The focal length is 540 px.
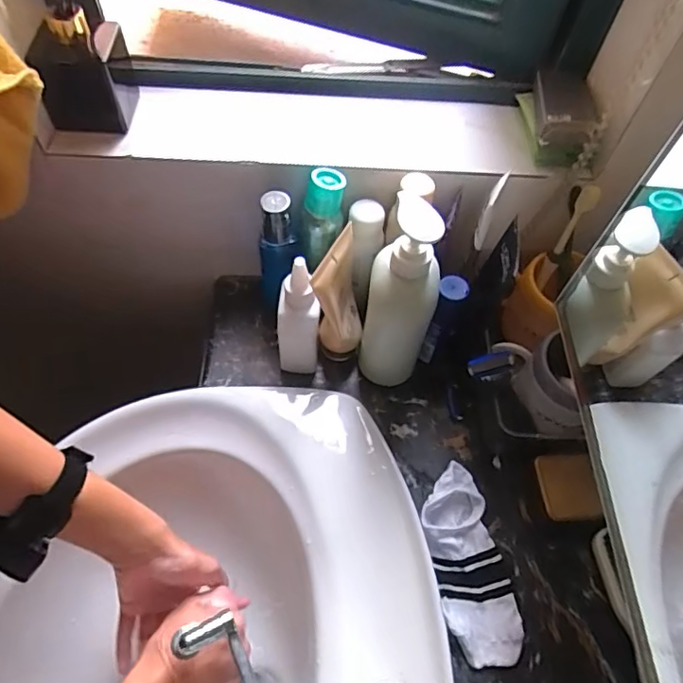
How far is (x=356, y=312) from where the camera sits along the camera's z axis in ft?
1.887

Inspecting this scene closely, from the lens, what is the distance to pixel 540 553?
0.511 m

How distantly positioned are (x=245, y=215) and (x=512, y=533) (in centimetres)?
42.2

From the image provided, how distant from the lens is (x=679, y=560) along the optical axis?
58.7 cm

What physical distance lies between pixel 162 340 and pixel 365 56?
1.403ft

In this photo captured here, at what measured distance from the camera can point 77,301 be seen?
642mm

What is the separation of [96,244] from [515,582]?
1.802 ft

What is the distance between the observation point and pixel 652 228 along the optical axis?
439 millimetres

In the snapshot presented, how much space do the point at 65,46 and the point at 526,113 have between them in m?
0.447

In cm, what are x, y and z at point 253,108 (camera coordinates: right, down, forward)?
(-9.4, -24.8, 56.9)

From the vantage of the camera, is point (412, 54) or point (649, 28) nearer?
point (649, 28)

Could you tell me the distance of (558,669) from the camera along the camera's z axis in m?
0.459

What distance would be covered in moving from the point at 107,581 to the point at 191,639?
0.168 meters

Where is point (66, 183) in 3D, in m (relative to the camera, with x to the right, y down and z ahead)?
(-0.267, -0.153, 0.521)

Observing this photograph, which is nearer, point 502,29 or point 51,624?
point 51,624

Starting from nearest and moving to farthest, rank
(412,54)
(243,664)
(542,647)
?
1. (243,664)
2. (542,647)
3. (412,54)

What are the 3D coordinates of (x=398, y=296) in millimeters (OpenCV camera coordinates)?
(52, -41, 486)

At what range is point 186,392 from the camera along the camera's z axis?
1.791 ft

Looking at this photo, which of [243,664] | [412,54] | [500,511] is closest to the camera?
[243,664]

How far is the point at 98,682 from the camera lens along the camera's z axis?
1.668 ft

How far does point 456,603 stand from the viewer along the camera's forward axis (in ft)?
1.568

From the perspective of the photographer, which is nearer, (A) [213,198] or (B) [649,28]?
(B) [649,28]

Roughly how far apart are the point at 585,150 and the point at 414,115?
0.183m
